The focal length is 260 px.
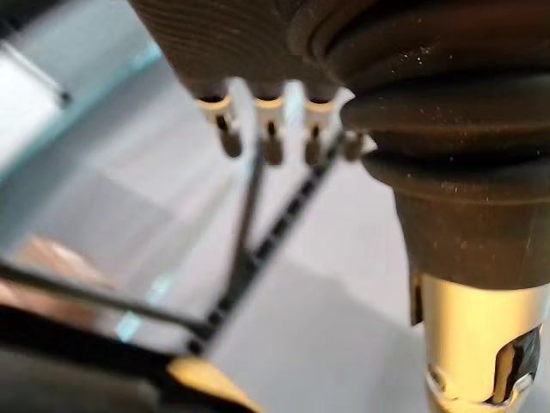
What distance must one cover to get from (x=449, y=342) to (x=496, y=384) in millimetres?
23

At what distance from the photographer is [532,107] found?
0.043 metres

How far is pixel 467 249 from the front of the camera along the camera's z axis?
0.061 metres

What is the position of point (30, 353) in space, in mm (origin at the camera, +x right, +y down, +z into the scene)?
(-139, 77, 140)

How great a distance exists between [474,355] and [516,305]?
0.028m

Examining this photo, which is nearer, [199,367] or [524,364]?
[524,364]

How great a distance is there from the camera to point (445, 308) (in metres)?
0.074

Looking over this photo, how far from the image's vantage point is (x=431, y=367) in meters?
0.099

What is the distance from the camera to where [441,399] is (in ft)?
0.332

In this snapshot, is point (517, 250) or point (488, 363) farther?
point (488, 363)

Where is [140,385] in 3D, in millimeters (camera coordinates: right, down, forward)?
(-93, 112, 170)

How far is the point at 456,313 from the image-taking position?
0.073m

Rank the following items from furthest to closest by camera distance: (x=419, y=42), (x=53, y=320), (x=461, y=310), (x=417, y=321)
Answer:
(x=53, y=320), (x=417, y=321), (x=461, y=310), (x=419, y=42)

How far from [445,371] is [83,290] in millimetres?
272

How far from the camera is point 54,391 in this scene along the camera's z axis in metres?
0.136

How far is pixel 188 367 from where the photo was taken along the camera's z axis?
0.199 meters

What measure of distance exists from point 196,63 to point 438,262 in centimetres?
8.9
